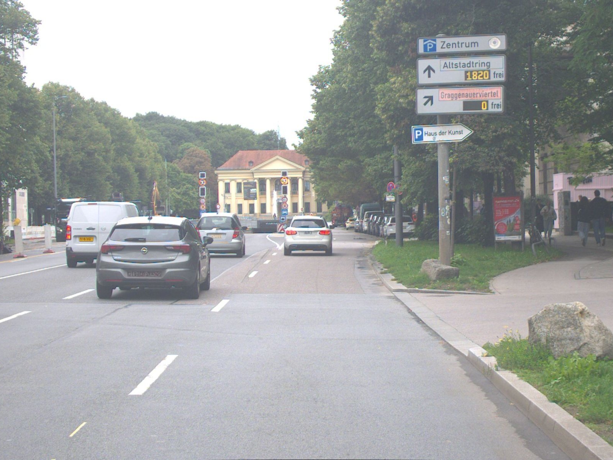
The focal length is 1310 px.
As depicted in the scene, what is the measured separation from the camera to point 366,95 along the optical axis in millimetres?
43666

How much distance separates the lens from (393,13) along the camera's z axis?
118 ft

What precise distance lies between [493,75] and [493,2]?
10286 millimetres

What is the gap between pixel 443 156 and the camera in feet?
116

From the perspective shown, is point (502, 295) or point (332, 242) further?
point (332, 242)

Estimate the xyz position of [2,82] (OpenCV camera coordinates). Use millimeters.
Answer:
(-13551, -6519, 58559)

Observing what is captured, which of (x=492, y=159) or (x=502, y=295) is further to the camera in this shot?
(x=492, y=159)

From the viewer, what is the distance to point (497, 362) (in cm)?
1259

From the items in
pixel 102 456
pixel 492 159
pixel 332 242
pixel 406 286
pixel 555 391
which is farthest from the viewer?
pixel 332 242

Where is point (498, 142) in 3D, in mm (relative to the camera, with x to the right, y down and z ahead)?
(4362, -1988, 29849)

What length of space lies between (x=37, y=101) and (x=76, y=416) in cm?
5637

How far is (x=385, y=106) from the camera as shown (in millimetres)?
42361

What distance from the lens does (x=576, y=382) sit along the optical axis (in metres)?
10.2

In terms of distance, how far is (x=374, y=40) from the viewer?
141 feet

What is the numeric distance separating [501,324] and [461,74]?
8627 millimetres

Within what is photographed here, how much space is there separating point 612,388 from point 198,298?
1322 centimetres

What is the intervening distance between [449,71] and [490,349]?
11736 mm

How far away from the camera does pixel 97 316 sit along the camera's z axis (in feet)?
64.9

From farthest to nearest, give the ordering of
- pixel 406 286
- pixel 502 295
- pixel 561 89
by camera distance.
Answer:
pixel 561 89, pixel 406 286, pixel 502 295

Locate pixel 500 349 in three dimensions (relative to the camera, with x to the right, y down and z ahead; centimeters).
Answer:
(217, 134, 1473)

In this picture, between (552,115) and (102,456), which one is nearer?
(102,456)

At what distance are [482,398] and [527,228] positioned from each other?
25992 millimetres

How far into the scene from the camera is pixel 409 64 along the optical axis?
41473mm
